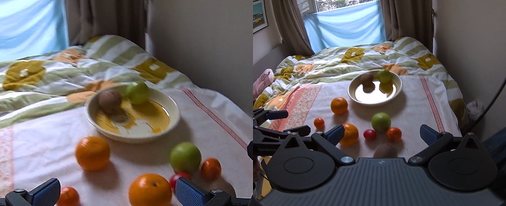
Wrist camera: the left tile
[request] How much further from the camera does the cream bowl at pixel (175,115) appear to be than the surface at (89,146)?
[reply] 4.3 inches.
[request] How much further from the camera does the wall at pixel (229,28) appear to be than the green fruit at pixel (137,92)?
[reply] 17.0 inches.
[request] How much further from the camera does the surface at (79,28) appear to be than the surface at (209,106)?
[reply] 33.5 inches.
